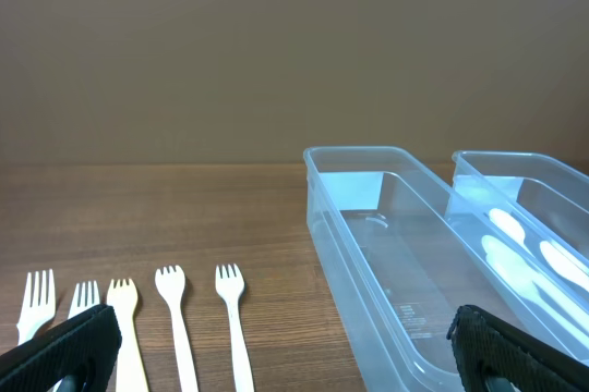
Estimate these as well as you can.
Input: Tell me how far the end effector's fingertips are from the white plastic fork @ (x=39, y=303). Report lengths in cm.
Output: 33.5 cm
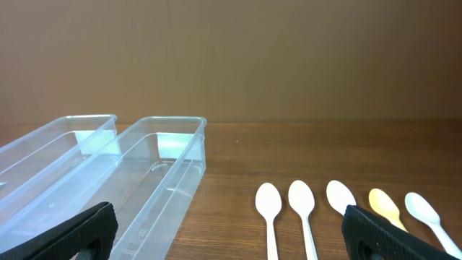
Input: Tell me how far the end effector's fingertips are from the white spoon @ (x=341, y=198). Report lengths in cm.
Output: 30.2 cm
